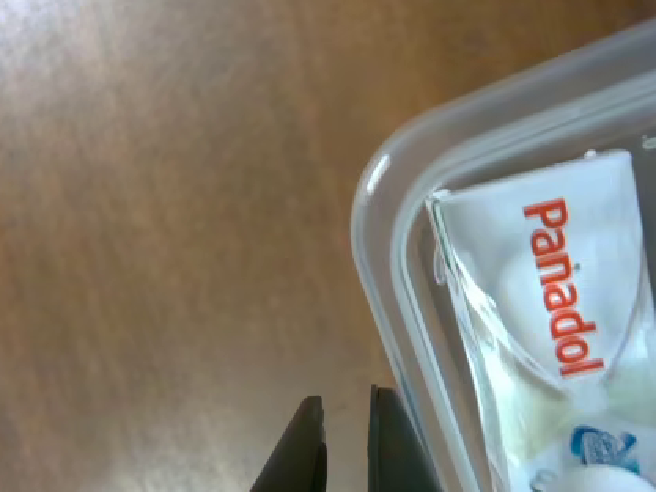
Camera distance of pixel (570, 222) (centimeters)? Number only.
13.6
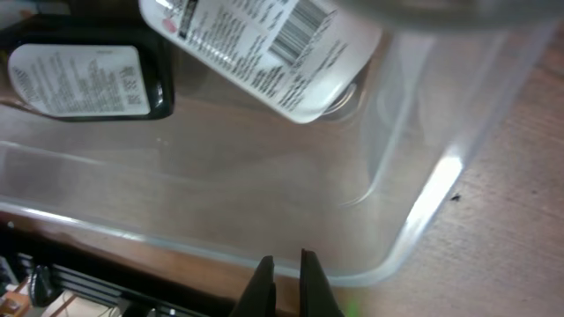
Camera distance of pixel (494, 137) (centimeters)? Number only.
16.0
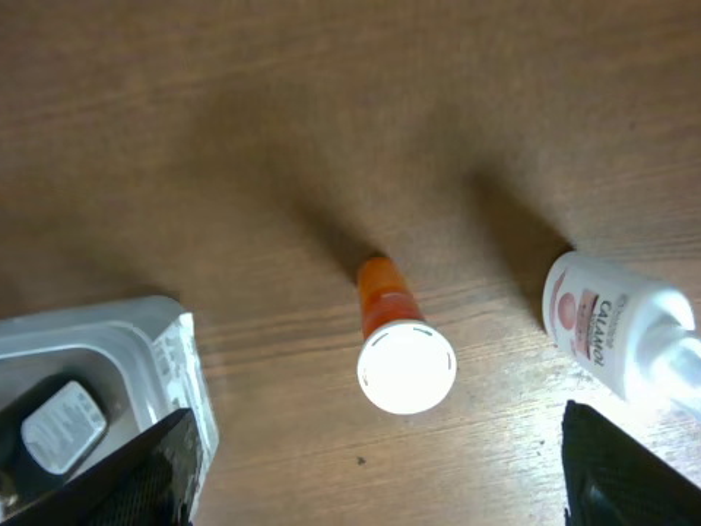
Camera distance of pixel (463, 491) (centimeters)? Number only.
33.1
